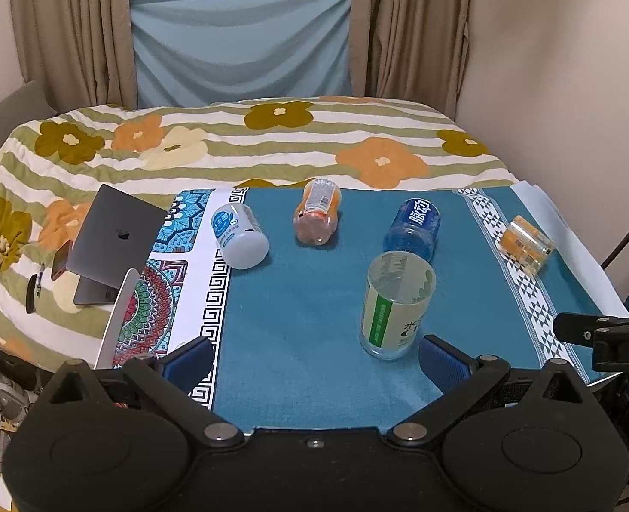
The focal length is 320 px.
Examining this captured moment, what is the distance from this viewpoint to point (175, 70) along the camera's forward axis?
1.321 m

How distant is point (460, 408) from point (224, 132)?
1.143 m

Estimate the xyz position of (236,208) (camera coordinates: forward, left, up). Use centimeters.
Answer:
(40.4, 10.0, 6.1)

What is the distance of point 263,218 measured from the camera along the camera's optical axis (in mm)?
481

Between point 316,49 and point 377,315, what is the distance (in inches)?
60.64

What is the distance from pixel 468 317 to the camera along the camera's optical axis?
36.3cm

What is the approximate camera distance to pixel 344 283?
39.9 centimetres

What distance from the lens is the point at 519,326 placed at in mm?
351

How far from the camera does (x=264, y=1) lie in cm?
114.5

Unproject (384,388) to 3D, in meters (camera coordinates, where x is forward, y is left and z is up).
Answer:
(0.305, -0.072, -0.136)

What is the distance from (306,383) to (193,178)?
0.759m

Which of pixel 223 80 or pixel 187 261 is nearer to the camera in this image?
pixel 187 261

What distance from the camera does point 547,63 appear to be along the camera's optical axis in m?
0.737

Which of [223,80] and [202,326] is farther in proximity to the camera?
[223,80]

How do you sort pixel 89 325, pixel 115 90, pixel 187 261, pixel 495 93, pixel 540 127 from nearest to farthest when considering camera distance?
1. pixel 187 261
2. pixel 89 325
3. pixel 540 127
4. pixel 495 93
5. pixel 115 90

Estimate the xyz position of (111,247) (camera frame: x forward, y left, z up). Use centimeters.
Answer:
(60.0, 44.4, 2.2)

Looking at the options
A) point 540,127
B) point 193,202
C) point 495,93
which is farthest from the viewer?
point 495,93

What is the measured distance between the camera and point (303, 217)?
1.337 ft

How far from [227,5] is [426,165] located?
1190mm

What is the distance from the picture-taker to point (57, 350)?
21.19 inches

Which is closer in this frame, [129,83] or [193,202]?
[193,202]

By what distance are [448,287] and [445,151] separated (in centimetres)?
78.3

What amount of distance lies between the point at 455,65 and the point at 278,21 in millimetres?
875
